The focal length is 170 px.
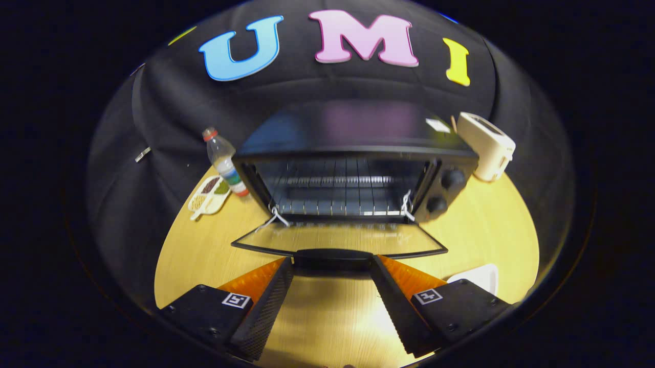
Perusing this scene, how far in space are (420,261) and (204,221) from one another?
53.4 centimetres

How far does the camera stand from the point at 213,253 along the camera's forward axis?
10.87 inches

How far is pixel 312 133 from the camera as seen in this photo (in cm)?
22.5

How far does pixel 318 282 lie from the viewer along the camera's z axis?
0.784 ft

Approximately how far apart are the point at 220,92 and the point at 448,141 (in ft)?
2.432

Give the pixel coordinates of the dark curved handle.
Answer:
[332, 257]

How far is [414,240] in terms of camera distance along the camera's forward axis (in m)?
0.281

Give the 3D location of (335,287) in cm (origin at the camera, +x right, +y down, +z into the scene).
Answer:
(0.5, 19.8, 23.1)

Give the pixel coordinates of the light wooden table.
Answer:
(491, 224)

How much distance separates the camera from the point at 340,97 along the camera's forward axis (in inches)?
19.73

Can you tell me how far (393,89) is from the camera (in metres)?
0.467

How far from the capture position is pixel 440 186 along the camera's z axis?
0.216 metres

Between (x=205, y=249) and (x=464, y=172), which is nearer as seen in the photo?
(x=464, y=172)

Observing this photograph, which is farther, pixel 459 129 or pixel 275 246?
pixel 459 129

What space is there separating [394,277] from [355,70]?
0.617 meters

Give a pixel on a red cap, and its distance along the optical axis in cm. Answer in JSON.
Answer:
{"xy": [210, 135], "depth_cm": 24.6}

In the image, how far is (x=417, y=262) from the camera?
0.248m

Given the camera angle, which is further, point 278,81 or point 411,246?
point 278,81

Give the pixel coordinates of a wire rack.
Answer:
(338,197)

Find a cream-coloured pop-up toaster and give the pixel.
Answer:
[488,145]

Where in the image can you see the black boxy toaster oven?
(353, 168)

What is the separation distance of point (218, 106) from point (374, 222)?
73.0 centimetres

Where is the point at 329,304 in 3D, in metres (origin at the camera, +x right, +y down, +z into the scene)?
(-0.005, 0.227, 0.205)
